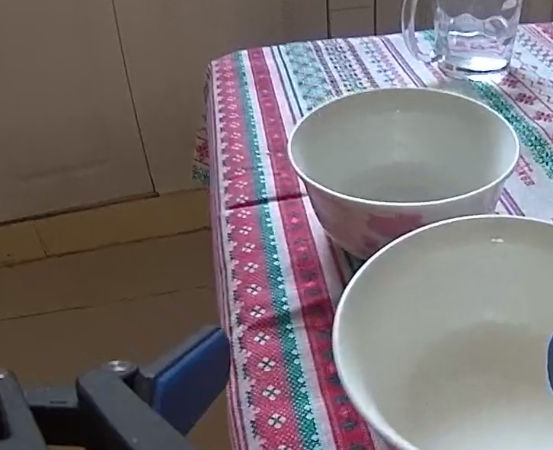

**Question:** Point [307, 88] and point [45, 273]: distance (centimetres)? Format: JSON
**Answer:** {"result_cm": 92.7}

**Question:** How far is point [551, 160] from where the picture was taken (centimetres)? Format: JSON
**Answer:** {"result_cm": 32.4}

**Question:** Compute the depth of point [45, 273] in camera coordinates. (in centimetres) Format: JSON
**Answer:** {"result_cm": 116.0}

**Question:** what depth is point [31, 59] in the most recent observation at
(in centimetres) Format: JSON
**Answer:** {"result_cm": 93.5}

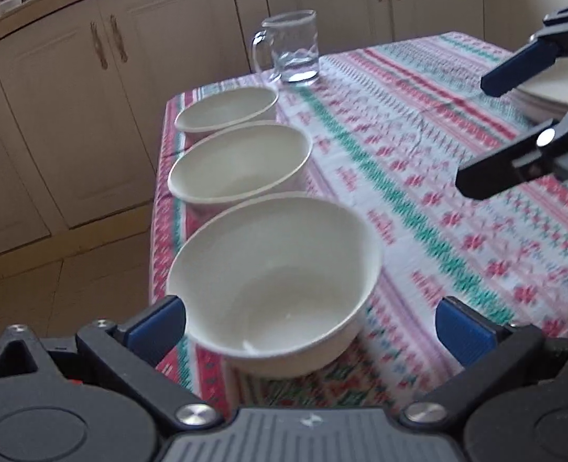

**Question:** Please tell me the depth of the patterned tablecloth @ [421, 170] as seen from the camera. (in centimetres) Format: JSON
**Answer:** {"result_cm": 32.2}

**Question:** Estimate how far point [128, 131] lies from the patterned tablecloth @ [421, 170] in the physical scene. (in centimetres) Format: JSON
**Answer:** {"result_cm": 100.6}

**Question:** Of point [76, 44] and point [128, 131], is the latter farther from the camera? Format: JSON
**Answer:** {"result": true}

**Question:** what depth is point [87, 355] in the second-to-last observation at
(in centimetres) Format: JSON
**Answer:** {"result_cm": 98.9}

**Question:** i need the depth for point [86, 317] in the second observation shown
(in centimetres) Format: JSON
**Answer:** {"result_cm": 105.7}

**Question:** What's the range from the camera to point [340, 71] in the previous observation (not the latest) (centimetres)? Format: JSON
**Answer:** {"result_cm": 45.0}

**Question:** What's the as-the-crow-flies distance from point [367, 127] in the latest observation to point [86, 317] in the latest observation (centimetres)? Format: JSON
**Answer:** {"result_cm": 102.4}

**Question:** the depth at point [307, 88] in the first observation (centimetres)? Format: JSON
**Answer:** {"result_cm": 42.7}

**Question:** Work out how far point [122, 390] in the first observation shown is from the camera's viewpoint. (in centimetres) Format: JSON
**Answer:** {"result_cm": 9.4}

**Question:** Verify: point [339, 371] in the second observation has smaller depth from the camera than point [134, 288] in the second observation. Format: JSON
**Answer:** {"result": true}

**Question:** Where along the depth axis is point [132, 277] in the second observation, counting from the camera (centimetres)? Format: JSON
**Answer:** {"result_cm": 115.4}

